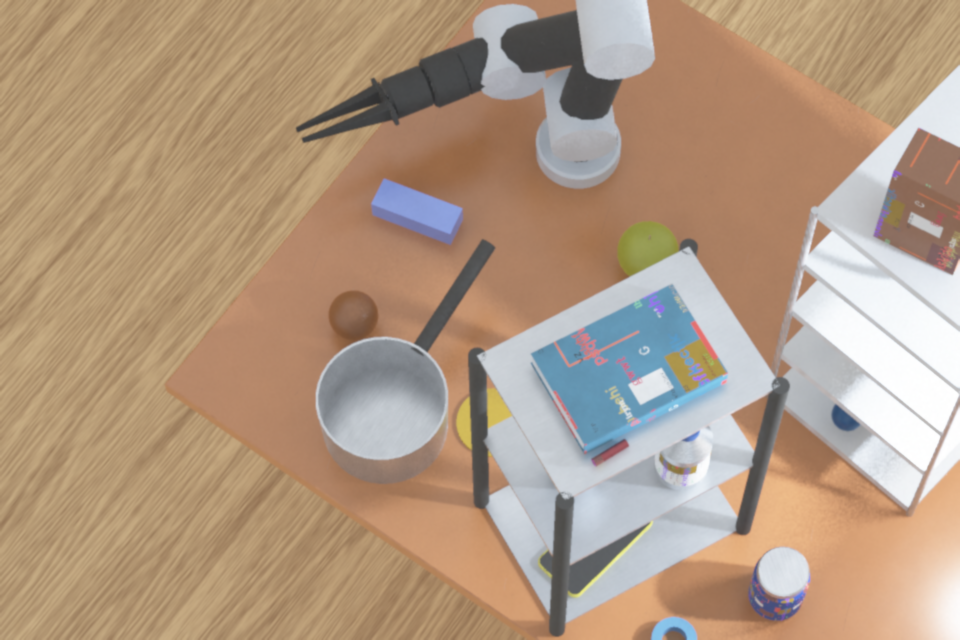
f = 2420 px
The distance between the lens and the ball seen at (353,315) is 3.19 m.
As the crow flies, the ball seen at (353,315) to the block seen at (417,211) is 0.19 m.
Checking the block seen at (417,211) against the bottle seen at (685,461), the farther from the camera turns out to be the block.
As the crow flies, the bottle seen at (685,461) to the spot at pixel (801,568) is 0.29 m.
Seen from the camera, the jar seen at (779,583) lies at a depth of 2.99 m.
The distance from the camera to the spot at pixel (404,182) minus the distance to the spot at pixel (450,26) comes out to -0.91 m.
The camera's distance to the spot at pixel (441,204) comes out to 3.29 m.
